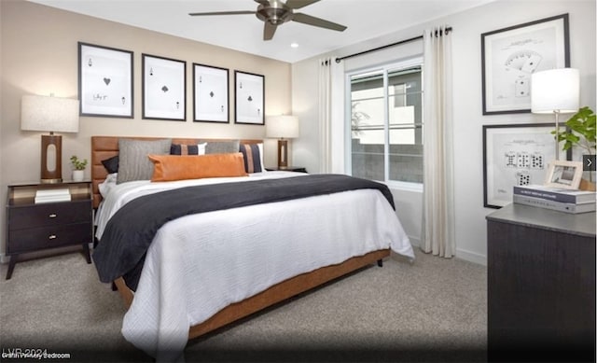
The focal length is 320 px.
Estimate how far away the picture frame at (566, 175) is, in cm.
165.9
